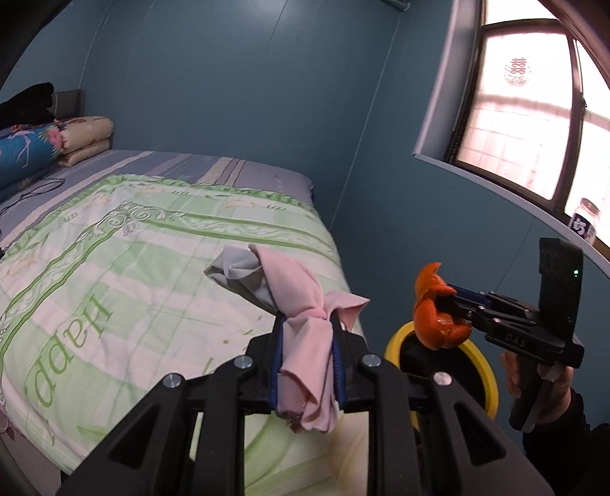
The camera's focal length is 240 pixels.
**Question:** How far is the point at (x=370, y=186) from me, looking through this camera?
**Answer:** Approximately 1.329 m

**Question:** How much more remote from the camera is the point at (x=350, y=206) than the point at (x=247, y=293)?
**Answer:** Approximately 1.456 m

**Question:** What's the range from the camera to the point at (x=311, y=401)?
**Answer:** Approximately 0.078 m

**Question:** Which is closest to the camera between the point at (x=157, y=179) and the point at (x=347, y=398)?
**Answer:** The point at (x=347, y=398)

